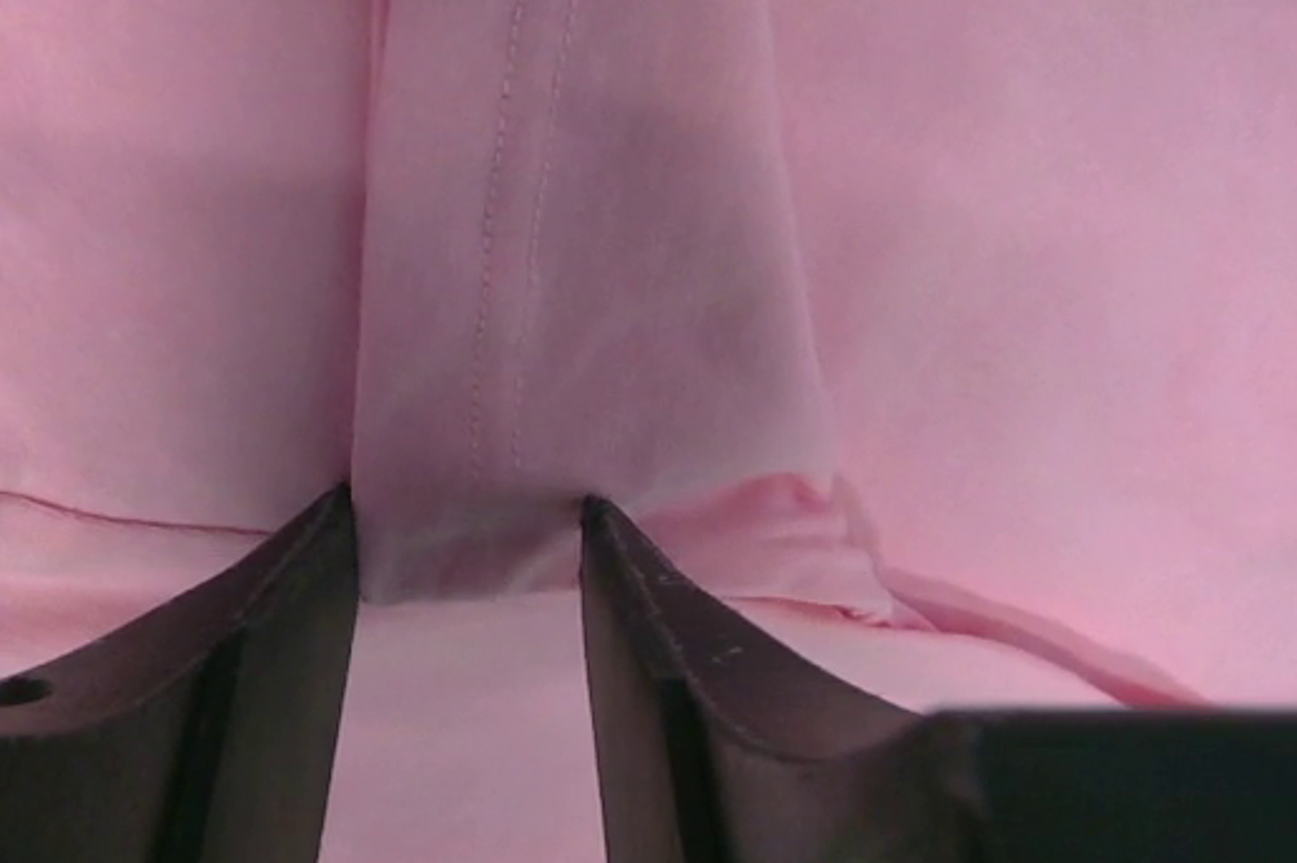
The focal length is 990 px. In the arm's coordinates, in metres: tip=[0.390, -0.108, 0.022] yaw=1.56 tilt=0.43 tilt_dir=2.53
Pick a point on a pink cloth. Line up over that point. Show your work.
Pink cloth: pixel (799, 174)
Where the gripper would land: (469, 516)
Gap right in the picture ≈ 0.049 m
Gap up in the picture ≈ 0.048 m
Picture right, in the arm's axes = (cos(yaw), sin(yaw)) = (cos(1.56), sin(1.56)) = (0.011, 1.000)
Picture up, in the arm's axes = (-sin(yaw), cos(yaw)) = (-1.000, 0.011)
Move = gap right × picture right + gap up × picture up = 0.049 × (0.011, 1.000) + 0.048 × (-1.000, 0.011) = (-0.047, 0.050) m
New position = tip + move = (0.390, -0.108) + (-0.047, 0.050) = (0.343, -0.058) m
Distance to move = √((-0.047)² + 0.050²) = 0.069 m
Lined up before the move (within 0.02 m)? 0.069 ≥ 0.02, so no
